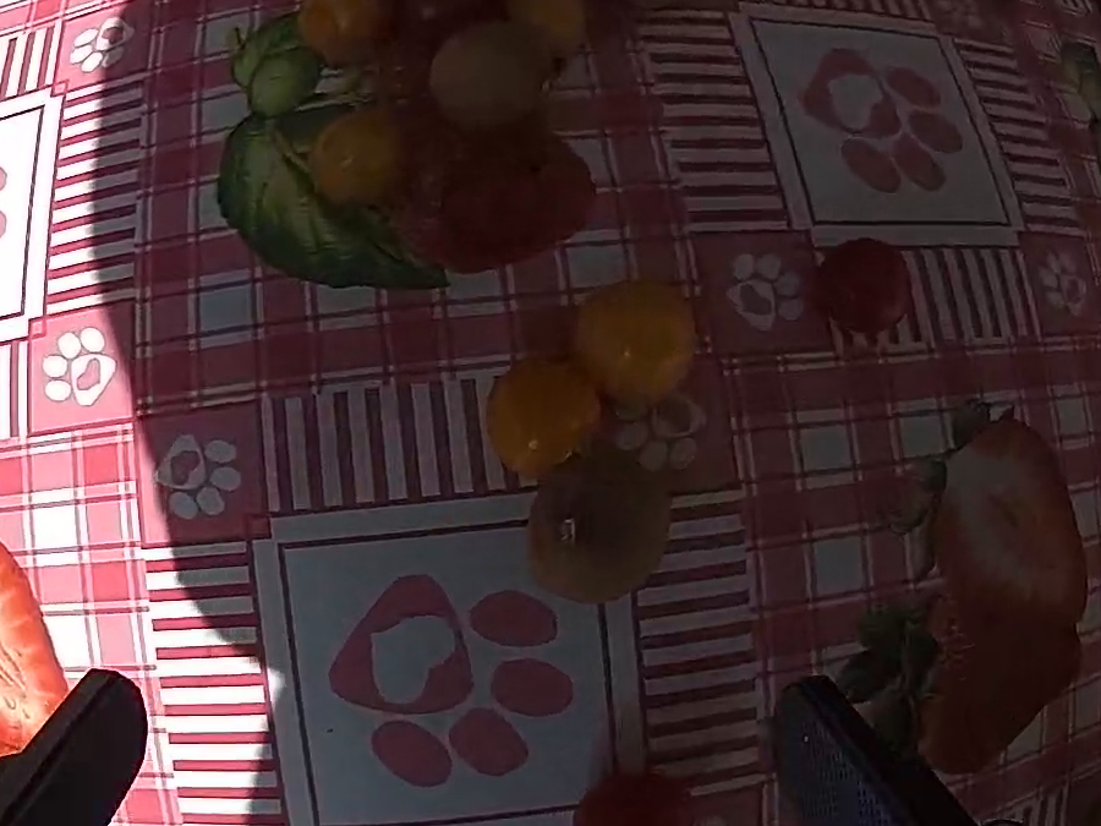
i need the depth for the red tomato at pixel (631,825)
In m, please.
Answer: Maybe 0.130 m.
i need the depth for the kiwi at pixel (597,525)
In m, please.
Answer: Maybe 0.130 m.
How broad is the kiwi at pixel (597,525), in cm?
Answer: That'd be about 2.6 cm.
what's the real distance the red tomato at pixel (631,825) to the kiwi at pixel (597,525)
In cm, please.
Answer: Somewhere around 5.9 cm.
